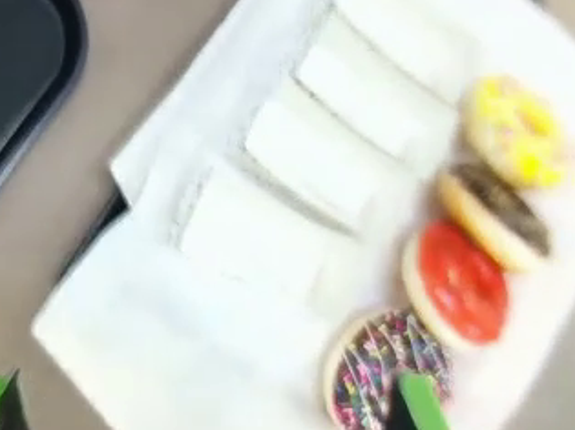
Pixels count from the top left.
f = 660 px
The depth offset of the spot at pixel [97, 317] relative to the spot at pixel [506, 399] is -8.6 cm.
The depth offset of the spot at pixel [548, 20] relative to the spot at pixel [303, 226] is 10.6 cm.
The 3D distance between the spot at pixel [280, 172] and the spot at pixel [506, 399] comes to 23.4 cm.
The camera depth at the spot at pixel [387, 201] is 40.6 cm.
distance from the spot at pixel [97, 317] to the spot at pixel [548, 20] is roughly 40.3 cm
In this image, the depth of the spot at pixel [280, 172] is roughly 37.3 cm.
